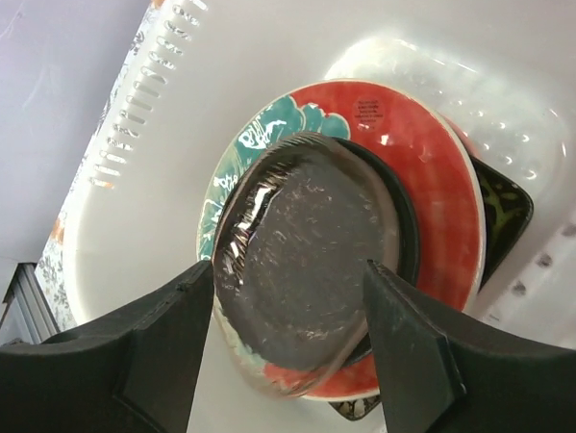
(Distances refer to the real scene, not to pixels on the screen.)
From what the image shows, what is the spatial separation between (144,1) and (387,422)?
2.219 feet

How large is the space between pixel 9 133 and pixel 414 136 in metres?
0.618

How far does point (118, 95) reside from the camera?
0.280 meters

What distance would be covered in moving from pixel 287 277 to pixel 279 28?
19.4 cm

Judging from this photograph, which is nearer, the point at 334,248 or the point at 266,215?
the point at 334,248

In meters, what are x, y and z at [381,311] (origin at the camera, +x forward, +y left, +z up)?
(0.119, -0.030, -0.030)

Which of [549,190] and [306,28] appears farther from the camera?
[306,28]

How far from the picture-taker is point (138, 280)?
0.319 metres

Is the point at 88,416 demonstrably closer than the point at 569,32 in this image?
Yes

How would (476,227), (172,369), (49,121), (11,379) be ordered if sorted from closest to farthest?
(11,379)
(172,369)
(476,227)
(49,121)

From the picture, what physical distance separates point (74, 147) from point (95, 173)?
426 mm

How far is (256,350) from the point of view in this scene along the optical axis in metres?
0.246

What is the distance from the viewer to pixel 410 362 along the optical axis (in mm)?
90

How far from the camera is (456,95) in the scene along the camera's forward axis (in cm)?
28.1

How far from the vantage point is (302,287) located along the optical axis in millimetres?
238

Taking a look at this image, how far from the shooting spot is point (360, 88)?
25.4 centimetres

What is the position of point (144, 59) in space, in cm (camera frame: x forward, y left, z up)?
(26.8, 10.2, 11.2)

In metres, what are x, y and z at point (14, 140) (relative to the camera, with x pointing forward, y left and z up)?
(0.589, 0.427, 0.118)

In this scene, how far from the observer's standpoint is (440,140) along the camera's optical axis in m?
0.220

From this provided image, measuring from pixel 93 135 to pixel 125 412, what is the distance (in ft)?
2.145

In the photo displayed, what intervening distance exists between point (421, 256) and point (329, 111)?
12.1cm

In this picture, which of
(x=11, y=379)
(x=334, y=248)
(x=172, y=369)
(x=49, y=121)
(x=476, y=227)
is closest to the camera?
(x=11, y=379)

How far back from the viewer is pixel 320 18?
300 mm
